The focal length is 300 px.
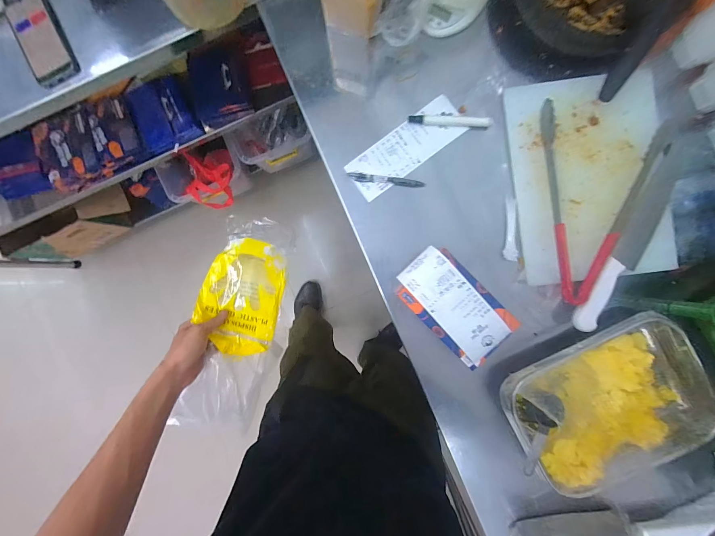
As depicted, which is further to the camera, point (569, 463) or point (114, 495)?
point (569, 463)

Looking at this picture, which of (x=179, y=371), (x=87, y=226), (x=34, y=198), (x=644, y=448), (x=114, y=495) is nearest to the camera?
(x=114, y=495)

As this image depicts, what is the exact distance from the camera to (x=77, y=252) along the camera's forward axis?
1.274m

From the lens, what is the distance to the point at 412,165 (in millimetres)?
550

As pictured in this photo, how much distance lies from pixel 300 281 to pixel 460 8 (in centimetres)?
115.6

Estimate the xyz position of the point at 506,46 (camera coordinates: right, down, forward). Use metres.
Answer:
(0.274, -0.406, 0.557)

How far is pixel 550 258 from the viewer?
0.521 metres

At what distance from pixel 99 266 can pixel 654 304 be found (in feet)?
7.378

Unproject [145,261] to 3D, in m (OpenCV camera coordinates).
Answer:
(-1.235, -0.036, 1.768)

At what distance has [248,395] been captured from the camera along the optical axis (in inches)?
21.56

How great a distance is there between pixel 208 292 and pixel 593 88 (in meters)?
0.738

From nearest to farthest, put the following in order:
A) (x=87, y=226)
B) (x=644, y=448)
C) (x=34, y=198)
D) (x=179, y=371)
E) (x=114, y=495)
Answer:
(x=114, y=495)
(x=179, y=371)
(x=644, y=448)
(x=34, y=198)
(x=87, y=226)

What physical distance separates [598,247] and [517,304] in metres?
0.157

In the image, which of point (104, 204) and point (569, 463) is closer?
point (569, 463)

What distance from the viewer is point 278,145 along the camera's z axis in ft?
3.933

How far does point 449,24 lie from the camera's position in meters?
0.542

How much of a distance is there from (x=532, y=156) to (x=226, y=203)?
1.020 meters

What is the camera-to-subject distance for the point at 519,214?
0.534 metres

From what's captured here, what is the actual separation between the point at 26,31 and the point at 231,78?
423 millimetres

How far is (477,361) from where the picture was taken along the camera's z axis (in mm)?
487

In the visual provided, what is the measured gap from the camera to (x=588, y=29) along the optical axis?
1.607 feet

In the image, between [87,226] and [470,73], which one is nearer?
[470,73]

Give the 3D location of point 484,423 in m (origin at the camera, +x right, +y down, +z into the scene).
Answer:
(0.255, 0.313, 0.610)
